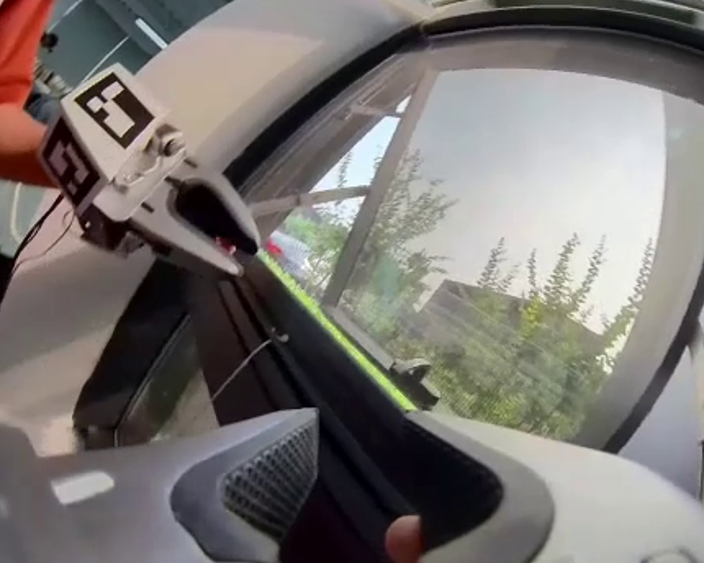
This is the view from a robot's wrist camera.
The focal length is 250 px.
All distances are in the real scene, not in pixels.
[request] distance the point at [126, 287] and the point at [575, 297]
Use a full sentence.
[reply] The point at [126, 287] and the point at [575, 297] are 31.3 inches apart.
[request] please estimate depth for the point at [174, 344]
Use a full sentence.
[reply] In camera coordinates, the point at [174, 344] has a depth of 19.0 inches.
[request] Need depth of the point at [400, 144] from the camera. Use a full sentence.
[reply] From where the picture was taken, the point at [400, 144] is about 23.2 inches away.
